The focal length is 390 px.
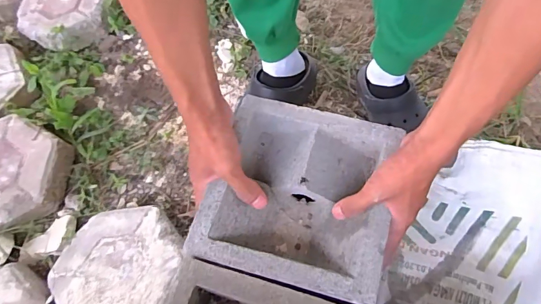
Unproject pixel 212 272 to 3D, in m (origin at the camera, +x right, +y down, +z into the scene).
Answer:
(-0.055, 0.116, 0.393)

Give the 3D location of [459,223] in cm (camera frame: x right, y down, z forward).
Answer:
(33.9, 12.8, 67.8)

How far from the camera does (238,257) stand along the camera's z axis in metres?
0.404

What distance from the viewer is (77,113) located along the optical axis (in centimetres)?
81.4

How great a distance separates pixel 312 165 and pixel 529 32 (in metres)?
0.250

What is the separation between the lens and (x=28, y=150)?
74.8 centimetres

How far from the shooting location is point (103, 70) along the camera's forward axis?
841mm

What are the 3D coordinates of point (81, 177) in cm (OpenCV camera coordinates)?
(-33.8, 4.5, 75.1)

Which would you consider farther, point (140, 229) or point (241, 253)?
point (140, 229)

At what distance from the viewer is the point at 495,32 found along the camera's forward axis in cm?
27.6

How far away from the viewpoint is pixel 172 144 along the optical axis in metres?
0.801

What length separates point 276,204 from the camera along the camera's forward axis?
1.529 feet

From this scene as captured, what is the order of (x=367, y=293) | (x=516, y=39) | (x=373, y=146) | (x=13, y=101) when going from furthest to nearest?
1. (x=13, y=101)
2. (x=373, y=146)
3. (x=367, y=293)
4. (x=516, y=39)

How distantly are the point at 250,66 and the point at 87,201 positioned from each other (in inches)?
16.11

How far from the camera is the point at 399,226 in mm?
408

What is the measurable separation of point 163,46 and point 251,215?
0.672 feet

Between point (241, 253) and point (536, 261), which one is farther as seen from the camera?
point (536, 261)

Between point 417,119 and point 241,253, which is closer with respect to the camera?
point 241,253

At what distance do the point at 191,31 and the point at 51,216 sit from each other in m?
0.546

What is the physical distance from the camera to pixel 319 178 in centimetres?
44.4

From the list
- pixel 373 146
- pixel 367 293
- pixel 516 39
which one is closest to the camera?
pixel 516 39

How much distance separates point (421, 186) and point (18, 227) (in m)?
0.656

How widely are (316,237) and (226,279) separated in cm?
11.2
